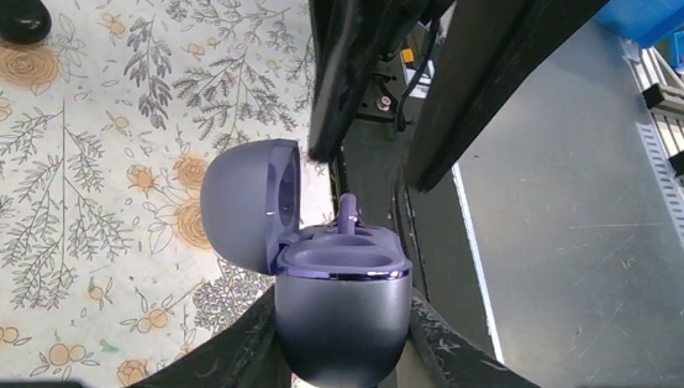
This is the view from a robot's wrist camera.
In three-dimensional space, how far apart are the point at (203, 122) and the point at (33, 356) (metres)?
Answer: Roughly 0.21 metres.
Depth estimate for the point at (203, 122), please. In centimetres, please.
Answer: Roughly 43 centimetres.
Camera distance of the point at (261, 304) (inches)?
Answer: Roughly 5 inches.
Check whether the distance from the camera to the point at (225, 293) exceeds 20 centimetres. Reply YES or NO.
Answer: YES.
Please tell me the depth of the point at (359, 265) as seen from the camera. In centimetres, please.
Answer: Roughly 10 centimetres.
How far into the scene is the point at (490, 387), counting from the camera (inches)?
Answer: Roughly 3 inches.
